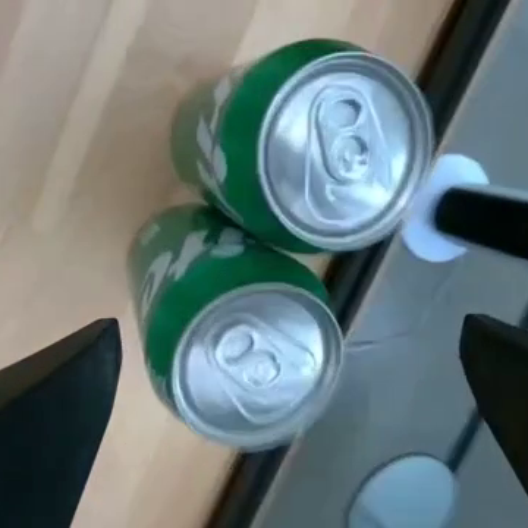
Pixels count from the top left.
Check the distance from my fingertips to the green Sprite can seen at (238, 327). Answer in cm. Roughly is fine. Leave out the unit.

3

